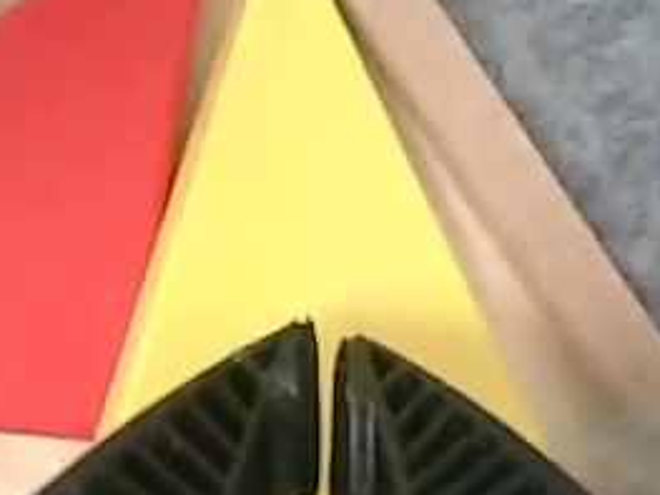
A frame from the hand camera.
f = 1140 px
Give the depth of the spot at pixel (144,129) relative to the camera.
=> 13.9 cm.
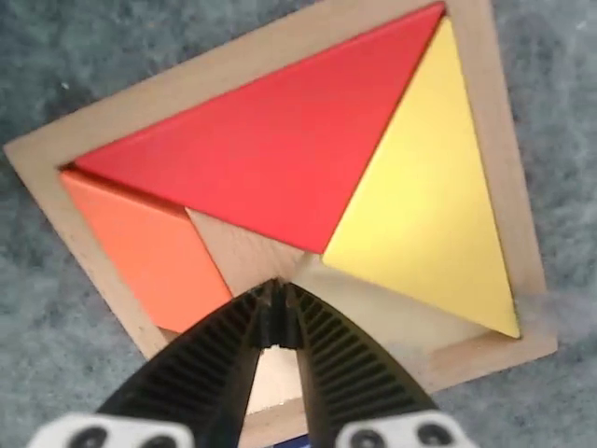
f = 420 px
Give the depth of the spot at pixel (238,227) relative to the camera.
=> 12.3 cm.
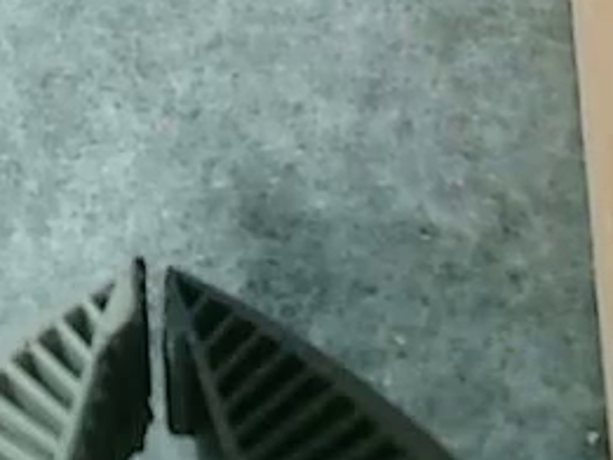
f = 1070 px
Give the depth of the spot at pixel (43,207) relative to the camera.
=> 15.4 cm.
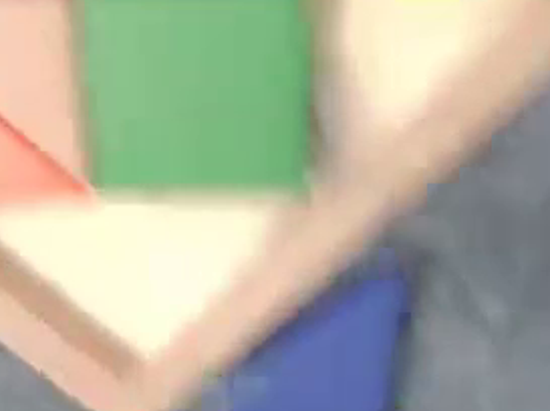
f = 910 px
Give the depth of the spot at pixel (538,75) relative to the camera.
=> 14.9 cm.
